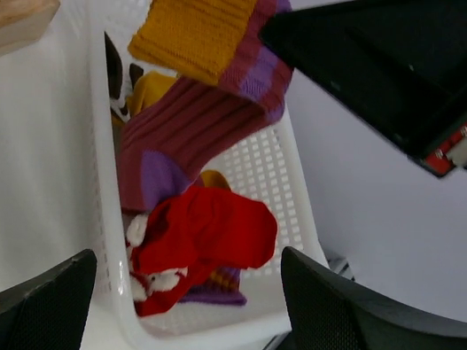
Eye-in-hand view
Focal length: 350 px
> Check whether the white basket at pixel column 99, row 176 lies right of the TCP. Write 1 for yes and 0 for no.
0
> What is the depth gap between the gripper fingertips and the white basket at pixel column 99, row 176, along the approach direction only (inches)? Leave out the unit.
3.2
